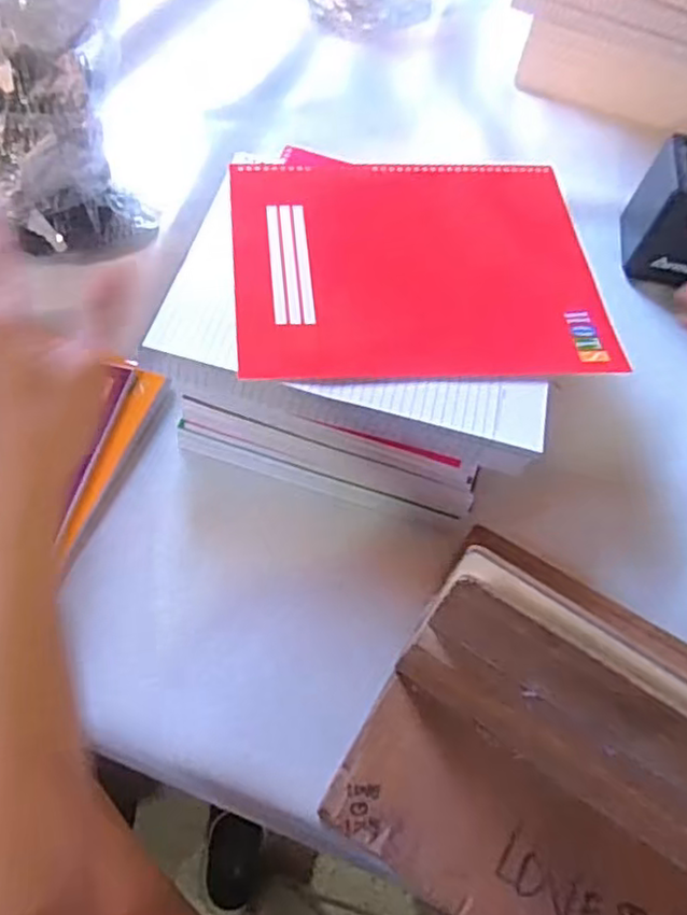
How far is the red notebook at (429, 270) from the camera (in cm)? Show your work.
Opposite edges: (233, 273), (593, 273)
True size ≈ 25.5 cm
Size in the image = 593 − 233 = 360 px
Focal length ≈ 720 px
Depth = focal length × true size / size in the image = 720 × 25.5 / 360 = 51.0 cm
